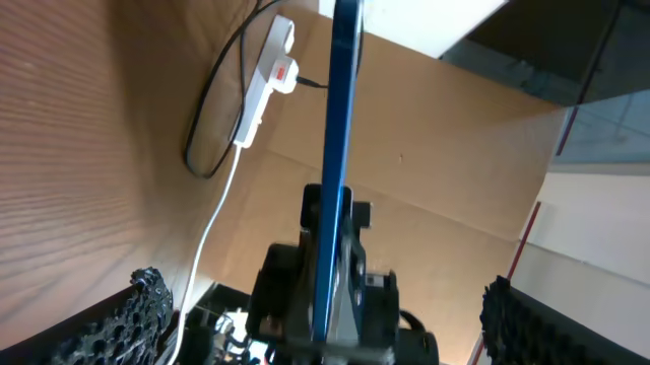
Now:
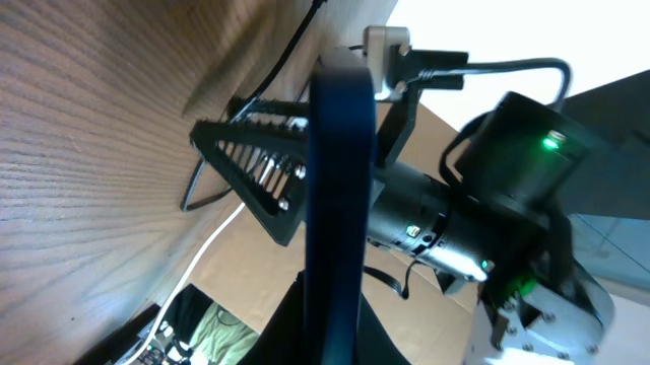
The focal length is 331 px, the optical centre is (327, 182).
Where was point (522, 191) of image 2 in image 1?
moved
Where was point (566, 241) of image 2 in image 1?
moved
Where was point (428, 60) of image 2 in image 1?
moved
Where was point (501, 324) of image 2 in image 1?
moved
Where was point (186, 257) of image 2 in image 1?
[187, 259]
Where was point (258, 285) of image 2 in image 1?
hidden
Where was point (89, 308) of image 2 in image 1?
hidden
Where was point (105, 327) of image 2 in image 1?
hidden
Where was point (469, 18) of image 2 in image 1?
out of view
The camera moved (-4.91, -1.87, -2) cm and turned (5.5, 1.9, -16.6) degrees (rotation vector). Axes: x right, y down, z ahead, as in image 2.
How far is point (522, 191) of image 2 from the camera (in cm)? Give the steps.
In image 1: it moved, so can't triangulate
Depth by eye ~ 19.7 cm
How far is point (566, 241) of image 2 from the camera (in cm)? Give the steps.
In image 1: it moved, so can't triangulate
Depth by eye ~ 20.0 cm
